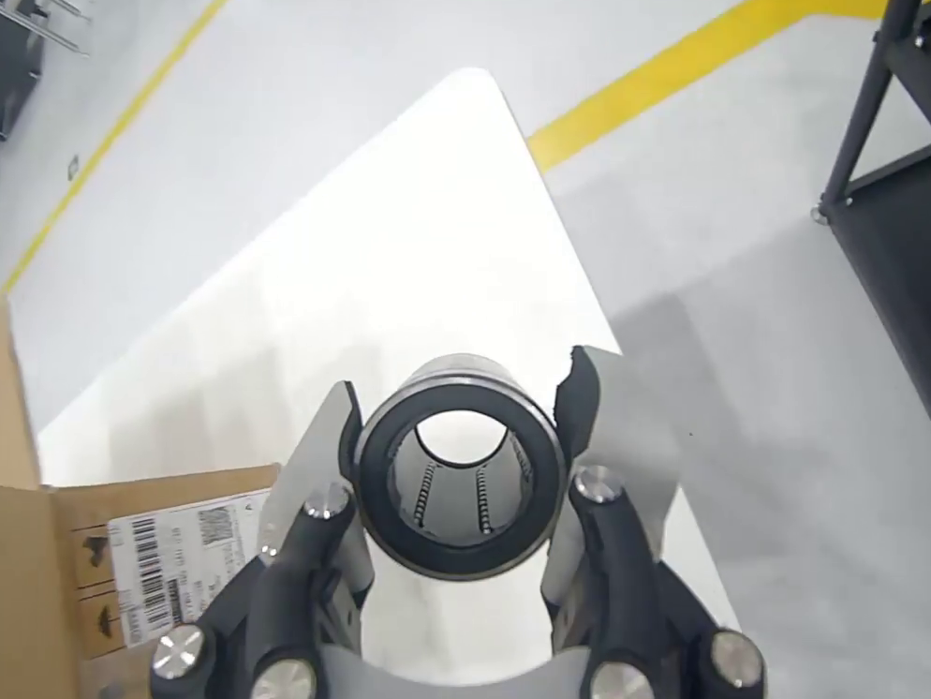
The physical width of the metal sleeve at (461,557) comes out to 4.9 cm.
Out of the metal sleeve at (461,557) and the table at (413,220), closest to the camera is the metal sleeve.
